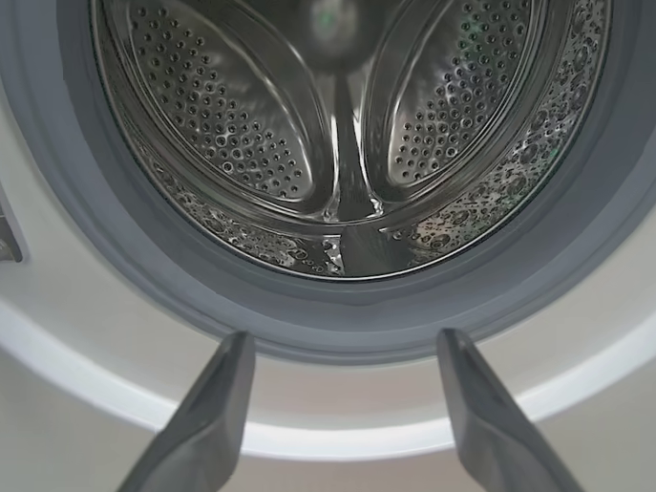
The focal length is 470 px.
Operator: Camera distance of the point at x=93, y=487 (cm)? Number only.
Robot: 31.2
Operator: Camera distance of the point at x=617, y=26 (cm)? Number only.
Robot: 22.5
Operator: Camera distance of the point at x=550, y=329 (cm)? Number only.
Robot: 28.3
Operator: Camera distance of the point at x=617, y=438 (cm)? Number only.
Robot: 32.0
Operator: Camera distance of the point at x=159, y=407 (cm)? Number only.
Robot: 28.9
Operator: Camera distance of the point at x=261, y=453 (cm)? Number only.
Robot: 30.5
